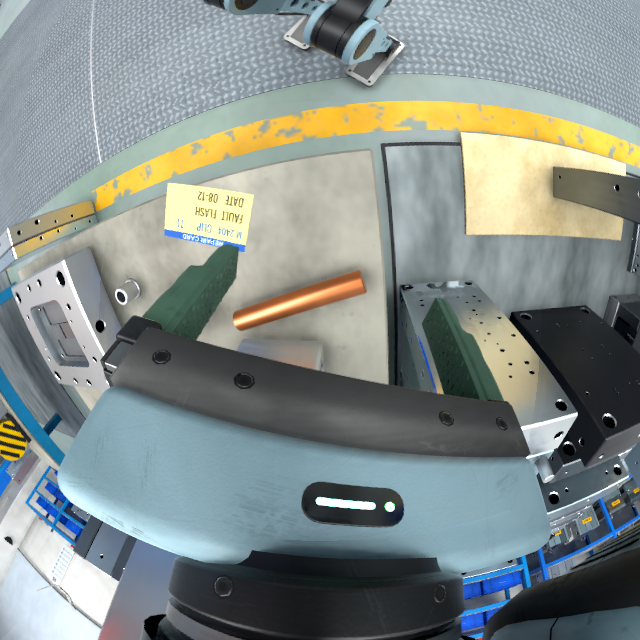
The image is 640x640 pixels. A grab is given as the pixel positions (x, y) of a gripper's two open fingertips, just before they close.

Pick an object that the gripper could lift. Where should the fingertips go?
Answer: [[126, 275], [136, 302]]

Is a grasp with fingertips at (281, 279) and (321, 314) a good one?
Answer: Yes

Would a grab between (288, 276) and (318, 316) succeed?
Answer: Yes

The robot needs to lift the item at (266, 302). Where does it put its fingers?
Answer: [[289, 281], [304, 314]]

